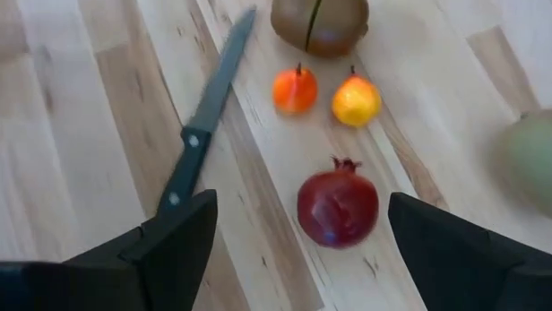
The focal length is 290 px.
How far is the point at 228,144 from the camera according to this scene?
0.206 metres

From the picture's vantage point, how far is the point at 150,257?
0.201ft

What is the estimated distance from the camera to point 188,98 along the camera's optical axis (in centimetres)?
21.4

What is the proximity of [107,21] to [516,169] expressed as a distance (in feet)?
1.015

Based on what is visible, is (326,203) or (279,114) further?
(279,114)

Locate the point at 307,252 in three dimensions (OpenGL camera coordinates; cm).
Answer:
(2.1, -6.3, -18.9)

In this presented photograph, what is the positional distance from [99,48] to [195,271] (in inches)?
8.37

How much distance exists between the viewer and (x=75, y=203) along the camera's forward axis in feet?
0.644

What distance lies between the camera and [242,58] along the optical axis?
0.725ft

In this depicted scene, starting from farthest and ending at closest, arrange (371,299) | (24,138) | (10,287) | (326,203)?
(24,138)
(371,299)
(326,203)
(10,287)

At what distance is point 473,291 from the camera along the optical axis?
0.215 ft

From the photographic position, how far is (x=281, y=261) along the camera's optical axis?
0.616ft

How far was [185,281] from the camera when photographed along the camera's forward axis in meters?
0.078

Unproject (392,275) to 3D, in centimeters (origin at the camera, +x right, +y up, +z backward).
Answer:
(7.5, -7.8, -18.6)

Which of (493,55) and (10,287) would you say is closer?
(10,287)

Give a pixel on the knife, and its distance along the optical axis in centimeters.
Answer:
[204, 124], 20.3 centimeters

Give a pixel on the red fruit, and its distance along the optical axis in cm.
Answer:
(337, 208), 15.6 cm

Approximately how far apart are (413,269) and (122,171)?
188 millimetres

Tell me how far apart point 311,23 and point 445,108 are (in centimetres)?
11.7
